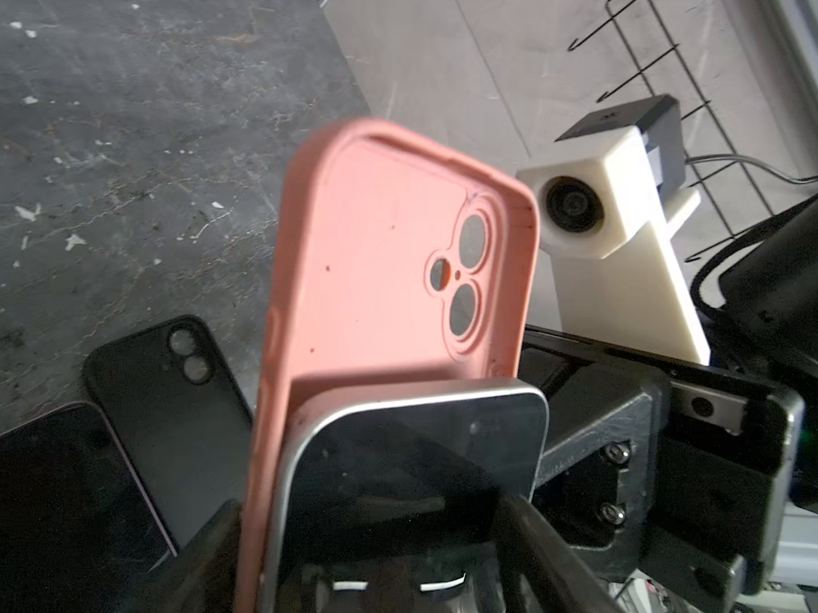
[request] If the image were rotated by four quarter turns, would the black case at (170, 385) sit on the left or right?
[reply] Left
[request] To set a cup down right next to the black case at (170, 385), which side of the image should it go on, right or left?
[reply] Left
